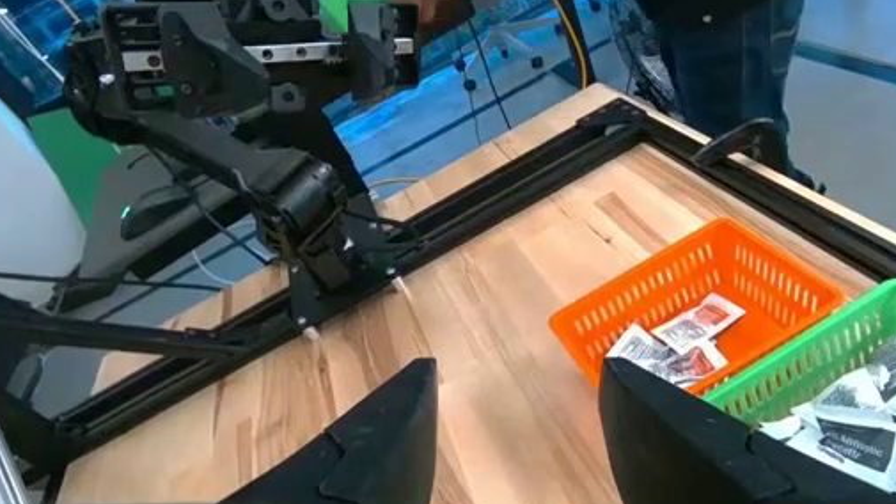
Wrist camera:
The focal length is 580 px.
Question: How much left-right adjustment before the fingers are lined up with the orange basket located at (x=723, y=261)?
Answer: Right by 17.5 cm.

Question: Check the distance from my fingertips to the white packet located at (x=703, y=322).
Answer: 34.7 cm.

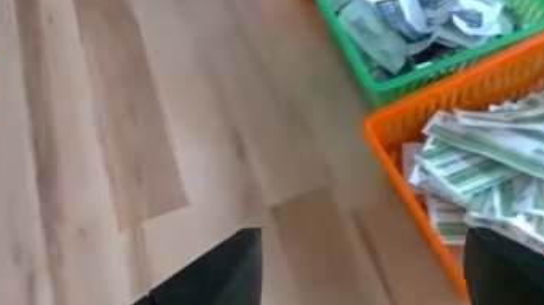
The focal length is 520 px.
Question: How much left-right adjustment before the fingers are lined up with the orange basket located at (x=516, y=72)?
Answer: Right by 9.9 cm.

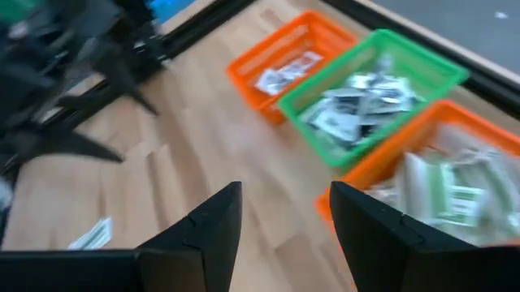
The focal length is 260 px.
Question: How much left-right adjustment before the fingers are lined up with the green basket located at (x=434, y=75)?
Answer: Right by 15.7 cm.

